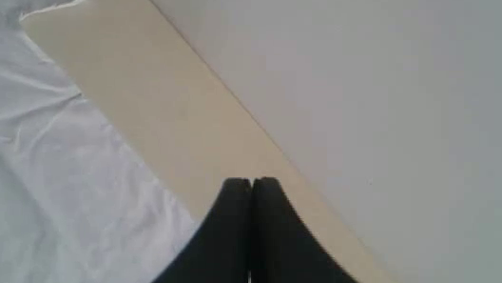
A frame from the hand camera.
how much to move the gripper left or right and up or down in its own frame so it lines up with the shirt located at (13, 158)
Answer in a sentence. To center the shirt located at (13, 158) on the tool axis, the gripper moves 213mm left and 144mm down.
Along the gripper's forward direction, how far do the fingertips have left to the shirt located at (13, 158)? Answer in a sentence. The remaining forward travel before the fingers are even with the shirt located at (13, 158) is 284mm.
